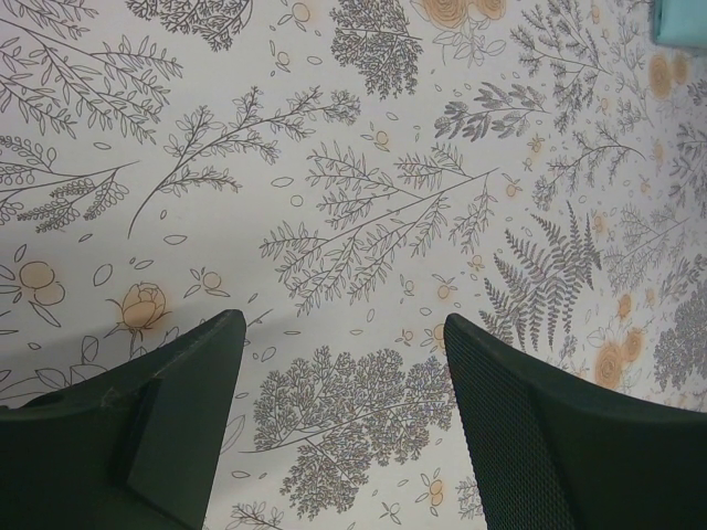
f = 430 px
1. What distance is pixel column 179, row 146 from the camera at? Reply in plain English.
Looks like 18.1 cm.
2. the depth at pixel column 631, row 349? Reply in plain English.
Somewhere near 37.6 cm.
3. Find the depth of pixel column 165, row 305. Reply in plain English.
18.1 cm, roughly.
